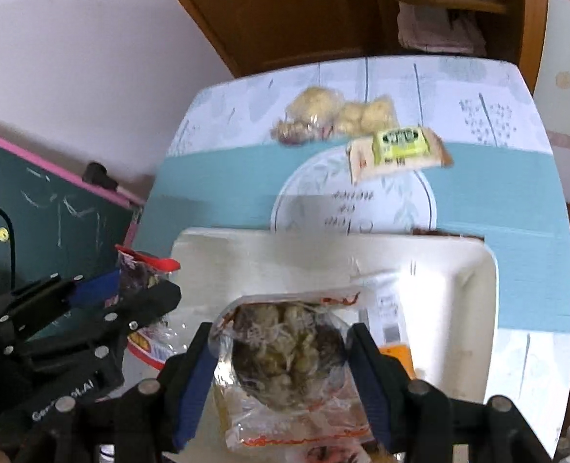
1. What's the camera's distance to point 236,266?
Measured from the camera, point 236,266 is 364 millimeters away.
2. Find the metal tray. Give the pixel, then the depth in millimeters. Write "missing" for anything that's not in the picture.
missing
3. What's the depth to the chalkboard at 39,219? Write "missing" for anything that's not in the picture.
The distance from the camera to the chalkboard at 39,219 is 531 millimeters.
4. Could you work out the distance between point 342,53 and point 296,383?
Taking depth into account, point 342,53 and point 296,383 are 1476 millimeters apart.
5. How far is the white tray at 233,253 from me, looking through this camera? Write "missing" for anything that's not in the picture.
Along the camera's viewing axis, the white tray at 233,253 is 338 millimeters out.
